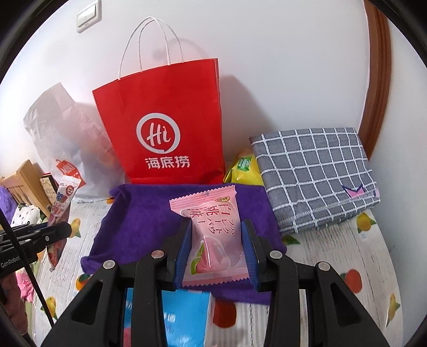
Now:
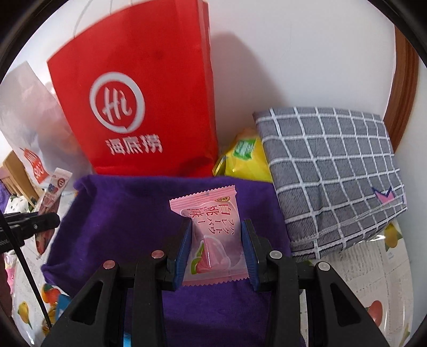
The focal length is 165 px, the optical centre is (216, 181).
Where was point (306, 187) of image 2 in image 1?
[286, 187]
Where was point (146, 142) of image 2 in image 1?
[178, 160]
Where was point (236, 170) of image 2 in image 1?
[239, 178]
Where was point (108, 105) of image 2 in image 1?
[152, 134]
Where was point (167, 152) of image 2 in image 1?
[192, 167]
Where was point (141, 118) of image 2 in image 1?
[177, 145]
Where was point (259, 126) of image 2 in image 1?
[253, 147]
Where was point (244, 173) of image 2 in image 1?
[244, 180]
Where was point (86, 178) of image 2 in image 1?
[122, 187]
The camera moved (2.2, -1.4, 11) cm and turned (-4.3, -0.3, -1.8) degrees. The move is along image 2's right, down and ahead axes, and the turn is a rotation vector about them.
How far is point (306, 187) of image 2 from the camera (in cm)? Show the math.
In image 1: (286, 187)
Lens distortion: too large to triangulate
Estimated depth ≈ 18.8 cm
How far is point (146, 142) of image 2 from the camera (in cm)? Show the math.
In image 1: (178, 160)
Lens distortion: too large to triangulate
Estimated depth ≈ 19.9 cm
